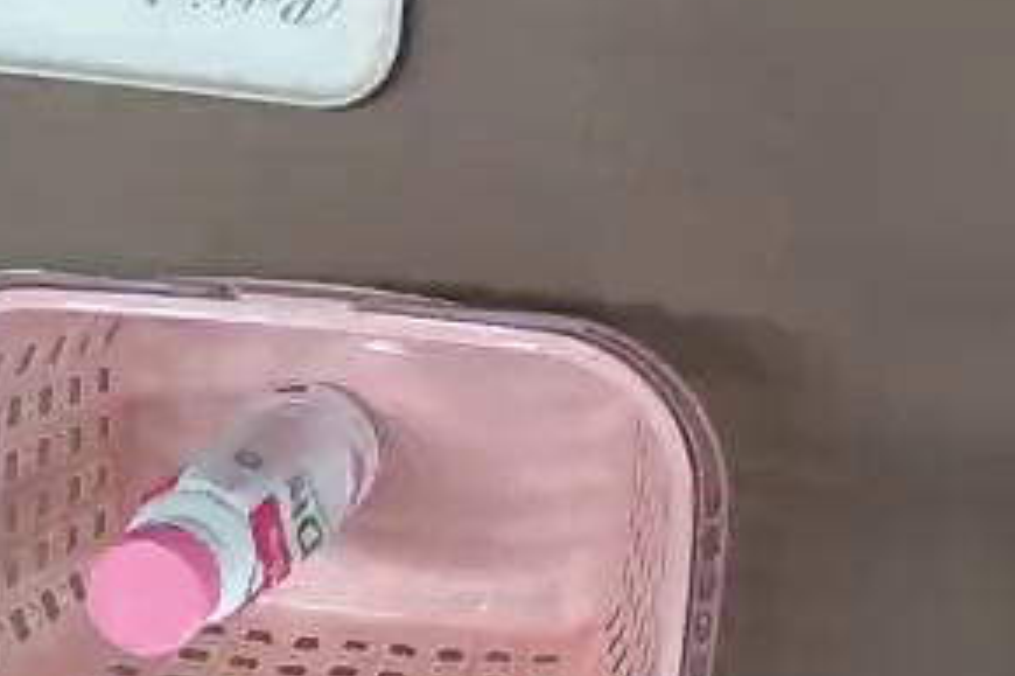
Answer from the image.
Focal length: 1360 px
A caption banner slides in from one edge of the photo. From which edge, bottom or top, must it come to cover the bottle near (x=281, y=481) before the pink cap near (x=155, y=586)?
top
Suppose a robot drags the bottle near (x=281, y=481) a little to the left. Relative to the image, is that toward the centre or away from the centre?
away from the centre
If the goal is to get the pink cap near (x=155, y=586) nearer the photo's vertical midline, should I tap its right or left side?
left
Starting a slow upward pan at the bottom of the picture, which would a viewer see before the other: the pink cap near (x=155, y=586) or the bottle near (x=281, y=481)?
the pink cap
